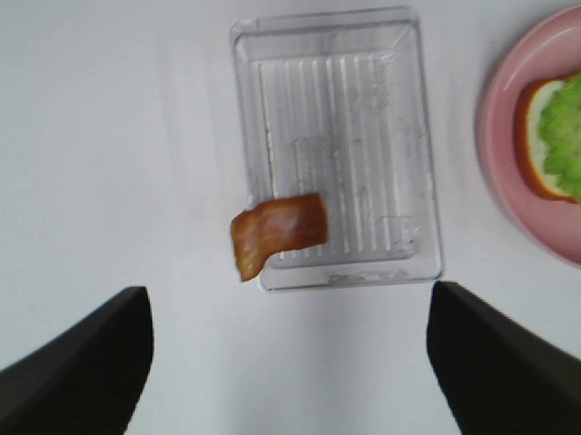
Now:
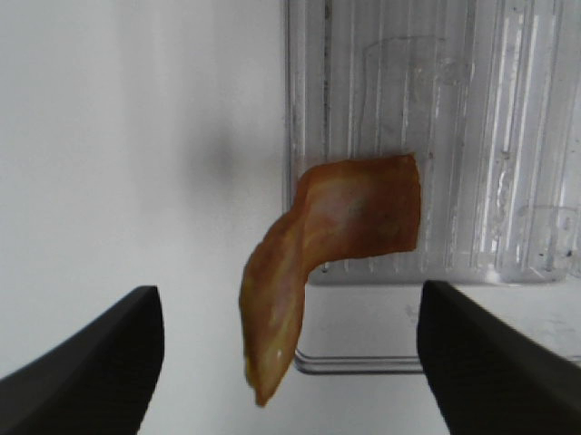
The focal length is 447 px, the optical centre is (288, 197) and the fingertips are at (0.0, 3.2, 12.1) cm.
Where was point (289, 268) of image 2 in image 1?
[252, 232]
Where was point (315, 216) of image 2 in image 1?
[270, 225]
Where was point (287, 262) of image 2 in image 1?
[251, 229]
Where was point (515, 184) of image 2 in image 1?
[372, 206]
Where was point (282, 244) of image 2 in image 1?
[248, 220]
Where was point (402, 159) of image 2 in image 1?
[313, 195]
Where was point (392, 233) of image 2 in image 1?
[313, 234]
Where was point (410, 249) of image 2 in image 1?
[324, 242]
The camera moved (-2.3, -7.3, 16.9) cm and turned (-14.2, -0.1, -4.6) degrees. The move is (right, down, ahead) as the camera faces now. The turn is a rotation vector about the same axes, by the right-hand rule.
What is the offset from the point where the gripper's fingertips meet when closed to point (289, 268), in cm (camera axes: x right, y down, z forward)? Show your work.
Same point in image 1: (252, 232)
Lens distortion: small
Corrected for the turn = (252, 232) rotated by (14.2, 0.1, 4.6) degrees = (254, 117)
Parallax in y = 117 - 268 = -151 px
Pixels from centre = 117 - 197 = -80 px
Depth = (focal length * move down - pixels from centre * move ahead) / parallax = (447 * (-7.3) - (-80) * 16.9) / (-151) = (-3263.1 - (-1352)) / (-151) = -1911.1 / (-151) = 12.7 cm
Right of the camera = (x - centre x) * depth / focal length = (289 - 288) * 12.7 / 447 = 0.0 cm
Down from the camera = (y - centre y) * depth / focal length = (268 - 197) * 12.7 / 447 = 2.0 cm
Offset = (right, down, depth) - fingertips = (0.0, 2.0, 12.7) - (0.0, 3.2, 12.1) = (0.0, -1.2, 0.6) cm
Between the fingers? maybe
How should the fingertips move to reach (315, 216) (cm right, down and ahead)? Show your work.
Same point in image 1: (270, 225)
Lens distortion: small
Corrected for the turn = (270, 225) rotated by (14.2, 0.1, 4.6) degrees = (273, 112)
Parallax in y = 112 - 216 = -104 px
Pixels from centre = 112 - 197 = -85 px
Depth = (focal length * move down - pixels from centre * move ahead) / parallax = (447 * (-7.3) - (-85) * 16.9) / (-104) = (-3263.1 - (-1436.5)) / (-104) = -1826.6 / (-104) = 17.6 cm
Right of the camera = (x - centre x) * depth / focal length = (315 - 288) * 17.6 / 447 = 1.1 cm
Down from the camera = (y - centre y) * depth / focal length = (216 - 197) * 17.6 / 447 = 0.7 cm
Offset = (right, down, depth) - fingertips = (1.1, 0.7, 17.6) - (0.0, 3.2, 12.1) = (1.1, -2.5, 5.5) cm
Between the fingers? no
